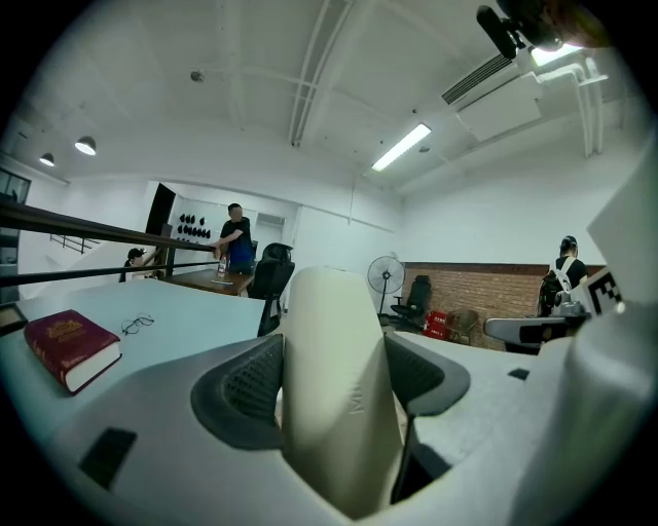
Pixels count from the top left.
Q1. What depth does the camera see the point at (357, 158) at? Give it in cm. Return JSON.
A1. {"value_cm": 289}

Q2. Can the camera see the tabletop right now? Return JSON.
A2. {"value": true}

